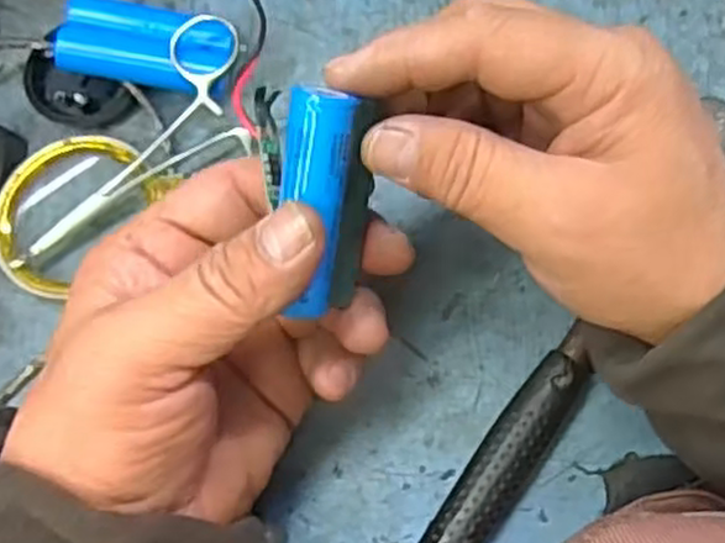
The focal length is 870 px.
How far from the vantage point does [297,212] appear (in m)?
0.236

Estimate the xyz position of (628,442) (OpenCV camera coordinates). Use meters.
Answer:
(0.104, 0.067, 0.330)

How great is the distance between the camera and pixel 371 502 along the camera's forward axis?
341mm

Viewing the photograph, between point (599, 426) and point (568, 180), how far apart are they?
134mm

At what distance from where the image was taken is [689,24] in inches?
14.46

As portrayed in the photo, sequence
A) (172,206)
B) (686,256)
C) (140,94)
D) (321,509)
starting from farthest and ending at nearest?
(140,94)
(321,509)
(172,206)
(686,256)

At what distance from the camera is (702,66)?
14.23 inches

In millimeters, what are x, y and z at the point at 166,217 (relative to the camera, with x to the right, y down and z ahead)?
(-60, -17, 287)

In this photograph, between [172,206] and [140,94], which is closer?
[172,206]

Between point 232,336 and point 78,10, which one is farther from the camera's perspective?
point 78,10

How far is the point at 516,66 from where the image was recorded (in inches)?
9.32

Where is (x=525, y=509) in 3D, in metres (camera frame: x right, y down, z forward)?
(0.063, 0.091, 0.330)

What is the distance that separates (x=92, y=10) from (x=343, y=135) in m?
0.179

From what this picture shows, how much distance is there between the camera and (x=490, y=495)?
1.039ft

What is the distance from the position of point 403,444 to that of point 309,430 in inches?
1.46

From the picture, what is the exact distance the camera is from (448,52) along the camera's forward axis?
23.9 centimetres

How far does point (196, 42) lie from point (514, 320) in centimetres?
17.5

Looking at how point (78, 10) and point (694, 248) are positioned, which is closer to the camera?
point (694, 248)

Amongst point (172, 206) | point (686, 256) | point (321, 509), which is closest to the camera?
point (686, 256)

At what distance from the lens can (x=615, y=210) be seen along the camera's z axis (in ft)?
0.754

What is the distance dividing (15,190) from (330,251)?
0.605 feet

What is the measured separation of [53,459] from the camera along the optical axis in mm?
251

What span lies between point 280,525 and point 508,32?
20.7 centimetres
